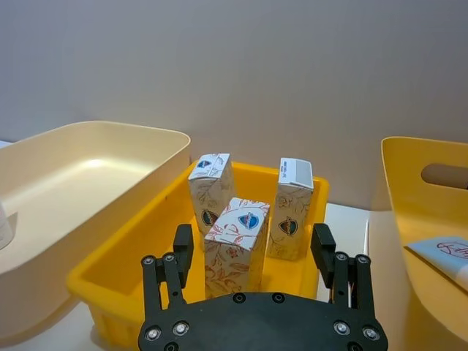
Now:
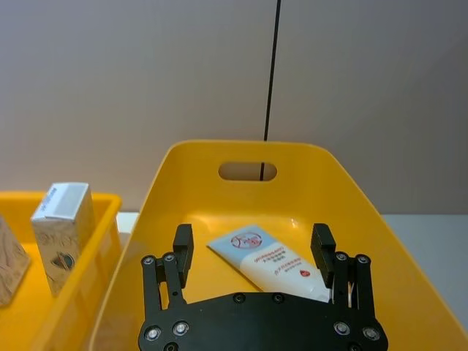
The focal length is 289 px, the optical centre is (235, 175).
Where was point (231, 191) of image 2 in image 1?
[431, 195]
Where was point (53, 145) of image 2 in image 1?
[262, 128]
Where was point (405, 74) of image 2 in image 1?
out of view
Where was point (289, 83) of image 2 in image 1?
out of view
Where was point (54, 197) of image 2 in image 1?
[288, 168]
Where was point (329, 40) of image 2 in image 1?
out of view
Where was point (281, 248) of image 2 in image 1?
out of view
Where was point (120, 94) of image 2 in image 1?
[338, 85]
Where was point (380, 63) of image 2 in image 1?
out of view
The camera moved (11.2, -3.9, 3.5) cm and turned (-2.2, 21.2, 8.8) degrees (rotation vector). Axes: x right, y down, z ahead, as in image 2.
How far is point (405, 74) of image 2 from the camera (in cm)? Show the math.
In image 1: out of view, so can't triangulate
Depth ~ 34.5 cm
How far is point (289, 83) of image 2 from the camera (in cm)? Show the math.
In image 1: out of view, so can't triangulate
Depth ~ 34.8 cm
